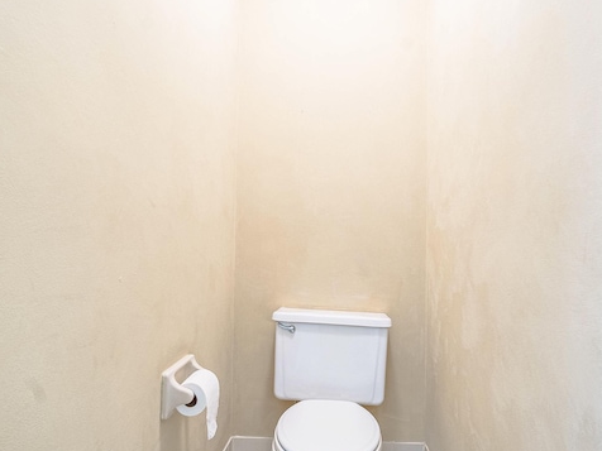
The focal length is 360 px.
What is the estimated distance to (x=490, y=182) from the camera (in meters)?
1.06

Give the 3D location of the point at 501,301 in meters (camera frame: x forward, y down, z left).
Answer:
(0.96, 0.21, -0.56)

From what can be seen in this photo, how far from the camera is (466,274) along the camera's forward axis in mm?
1226

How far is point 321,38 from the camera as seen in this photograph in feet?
6.02

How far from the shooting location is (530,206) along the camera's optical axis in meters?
0.83

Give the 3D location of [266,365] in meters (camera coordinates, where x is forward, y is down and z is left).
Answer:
(1.79, 0.70, 0.16)

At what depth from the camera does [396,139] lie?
1.79 meters

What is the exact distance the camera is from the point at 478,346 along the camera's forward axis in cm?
110

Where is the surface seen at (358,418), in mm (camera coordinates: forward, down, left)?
(1344, 735, -223)

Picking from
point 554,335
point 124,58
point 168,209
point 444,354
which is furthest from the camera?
point 444,354

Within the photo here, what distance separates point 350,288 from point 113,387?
112cm

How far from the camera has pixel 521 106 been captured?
0.89 meters

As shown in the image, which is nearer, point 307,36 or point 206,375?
point 206,375

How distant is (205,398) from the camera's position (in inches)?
43.6

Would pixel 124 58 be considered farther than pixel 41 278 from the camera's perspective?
Yes

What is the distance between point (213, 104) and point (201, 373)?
1.02 m

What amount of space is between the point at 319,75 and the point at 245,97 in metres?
0.39

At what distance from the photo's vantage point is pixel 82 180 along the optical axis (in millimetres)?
772

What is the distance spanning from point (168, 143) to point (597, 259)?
1104 millimetres

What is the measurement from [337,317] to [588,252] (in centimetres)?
110

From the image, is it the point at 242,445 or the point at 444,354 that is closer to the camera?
the point at 444,354

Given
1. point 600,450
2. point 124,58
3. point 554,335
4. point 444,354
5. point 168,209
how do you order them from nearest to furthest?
point 600,450, point 554,335, point 124,58, point 168,209, point 444,354

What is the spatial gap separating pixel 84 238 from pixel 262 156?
115 cm
